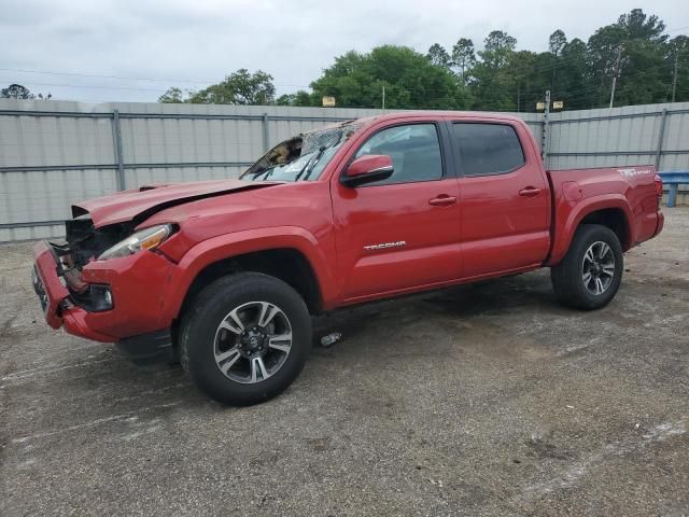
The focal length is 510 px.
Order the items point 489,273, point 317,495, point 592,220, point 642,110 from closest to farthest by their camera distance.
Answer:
1. point 317,495
2. point 489,273
3. point 592,220
4. point 642,110

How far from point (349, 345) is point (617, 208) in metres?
2.96

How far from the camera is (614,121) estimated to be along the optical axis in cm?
1559

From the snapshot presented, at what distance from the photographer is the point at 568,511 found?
2158mm

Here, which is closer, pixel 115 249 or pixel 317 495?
pixel 317 495

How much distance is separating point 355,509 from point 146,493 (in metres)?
0.98

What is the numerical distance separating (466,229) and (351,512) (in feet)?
7.81

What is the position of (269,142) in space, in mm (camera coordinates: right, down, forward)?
(-1831, -2832, 12422)

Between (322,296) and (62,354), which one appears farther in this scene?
(62,354)

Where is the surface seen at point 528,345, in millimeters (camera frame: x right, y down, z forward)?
(1468, 693, 4059)

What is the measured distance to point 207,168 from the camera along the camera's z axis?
1193cm

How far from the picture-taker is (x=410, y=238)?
12.1 feet

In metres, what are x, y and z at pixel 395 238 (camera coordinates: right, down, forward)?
(0.36, -0.14, 3.61)

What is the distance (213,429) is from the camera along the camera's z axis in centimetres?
293

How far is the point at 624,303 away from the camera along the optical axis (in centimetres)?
511

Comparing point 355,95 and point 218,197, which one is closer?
point 218,197

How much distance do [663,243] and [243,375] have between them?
7.96 metres

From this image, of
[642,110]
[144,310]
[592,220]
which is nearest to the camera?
[144,310]

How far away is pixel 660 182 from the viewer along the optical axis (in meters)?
5.29

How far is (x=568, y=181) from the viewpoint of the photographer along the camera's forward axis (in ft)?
14.8

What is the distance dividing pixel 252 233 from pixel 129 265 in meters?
0.71

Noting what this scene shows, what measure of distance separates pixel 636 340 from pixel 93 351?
4.45 metres

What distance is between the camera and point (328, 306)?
11.5ft
